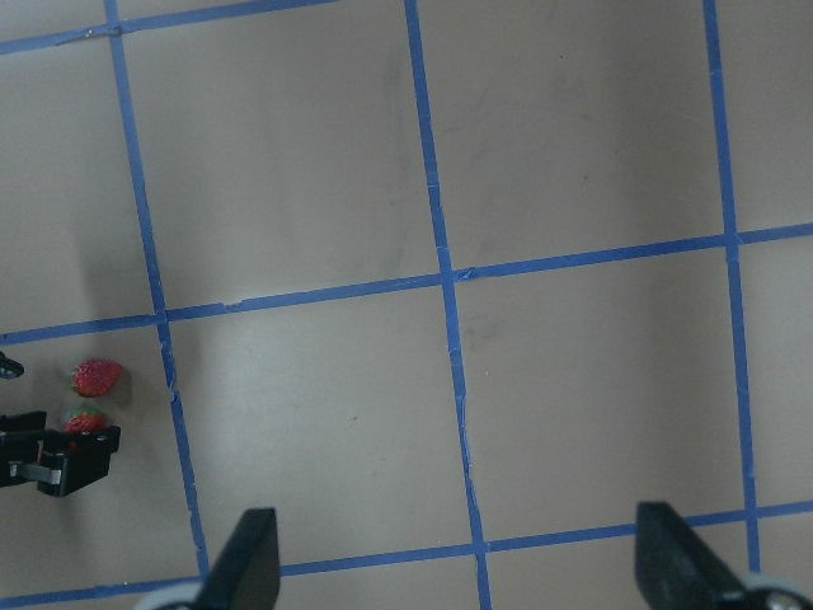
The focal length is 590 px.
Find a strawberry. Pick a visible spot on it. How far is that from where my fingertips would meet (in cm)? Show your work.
Where the fingertips would meet: pixel (453, 519), depth: about 16.0 cm
Strawberry: pixel (94, 378), depth: about 47.8 cm
Ahead = object depth - fingertip depth = 47.8 - 16.0 = 31.8 cm
Right of the fingertips: about -26.7 cm
Down from the fingertips: about 0.0 cm
Straight-line distance = sqrt(ahead^2 + right^2 + down^2) = sqrt(31.8^2 + (-26.7)^2 + 0.0^2) = 41.5 cm
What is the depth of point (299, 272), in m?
0.493
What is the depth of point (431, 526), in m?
0.515
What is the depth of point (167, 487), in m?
0.513
